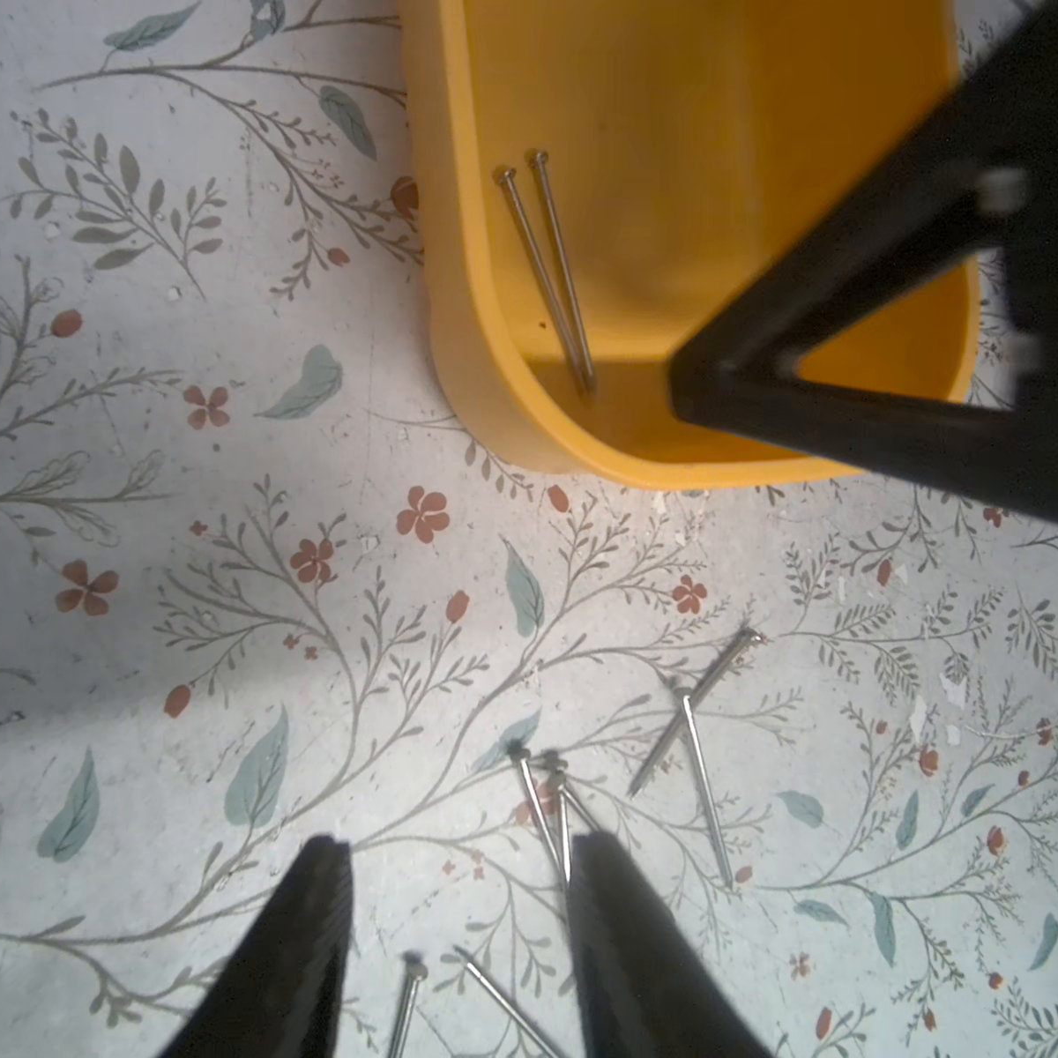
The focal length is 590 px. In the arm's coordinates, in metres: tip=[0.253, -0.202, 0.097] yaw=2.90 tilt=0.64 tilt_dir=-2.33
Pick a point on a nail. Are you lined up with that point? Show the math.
Nail: pixel (538, 156)
Going straight down, the gripper lands at: (353, 734)
Error right in the image ≈ 0.058 m
Error up in the image ≈ 0.173 m
Image right, in the arm's axes = (cos(yaw), sin(yaw)) = (cos(2.90), sin(2.90)) = (-0.971, 0.239)
Image up, in the arm's axes = (-sin(yaw), cos(yaw)) = (-0.239, -0.971)
Move = error right · image right + error up · image up = 0.058 · (-0.971, 0.239) + 0.173 · (-0.239, -0.971) = (-0.098, -0.154) m
Target = tip + move = (0.253, -0.202) + (-0.098, -0.154) = (0.155, -0.356) m
Length of the move = √((-0.098)² + (-0.154)²) = 0.183 m
Lined up (within 0.02 m)? 0.183 ≥ 0.02, so no
